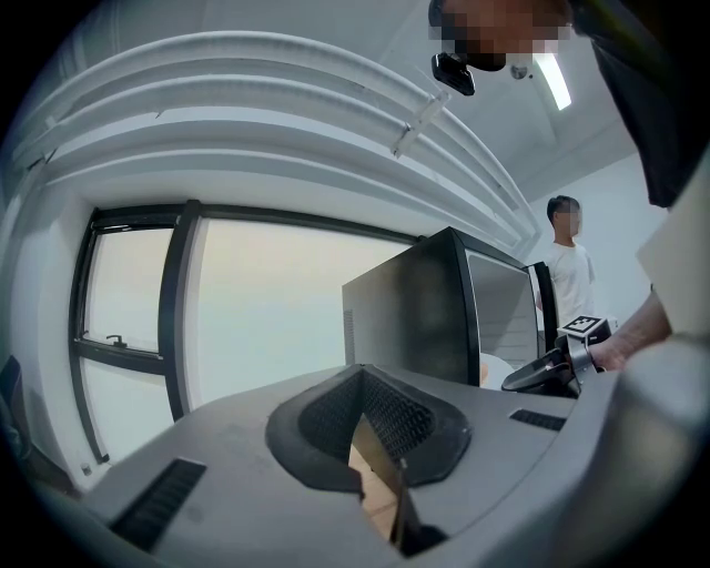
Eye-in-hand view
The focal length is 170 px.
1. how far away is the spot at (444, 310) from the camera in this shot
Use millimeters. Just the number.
172
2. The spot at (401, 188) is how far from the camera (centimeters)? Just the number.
103.1
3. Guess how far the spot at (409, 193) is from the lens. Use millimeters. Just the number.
1064
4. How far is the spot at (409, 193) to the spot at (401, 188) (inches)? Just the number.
3.2
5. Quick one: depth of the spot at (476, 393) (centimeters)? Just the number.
6.2
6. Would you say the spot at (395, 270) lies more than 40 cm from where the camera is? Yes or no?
No
